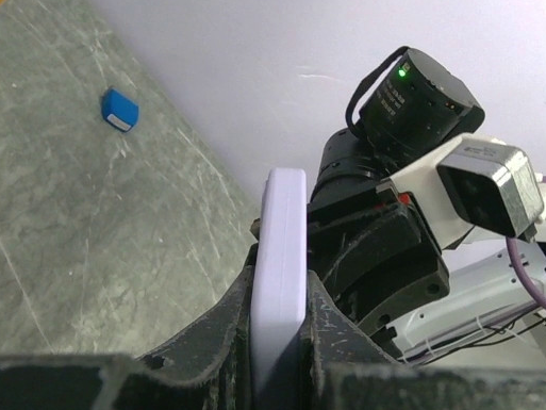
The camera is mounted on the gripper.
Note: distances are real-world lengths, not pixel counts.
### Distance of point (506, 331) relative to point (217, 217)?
58.1 centimeters

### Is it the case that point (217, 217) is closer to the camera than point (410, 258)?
no

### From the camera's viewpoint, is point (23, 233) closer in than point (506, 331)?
yes

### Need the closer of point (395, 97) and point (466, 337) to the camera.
point (395, 97)

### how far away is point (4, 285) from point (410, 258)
31.1 centimeters

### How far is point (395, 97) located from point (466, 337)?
67.4 centimeters

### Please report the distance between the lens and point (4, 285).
37.0 centimeters

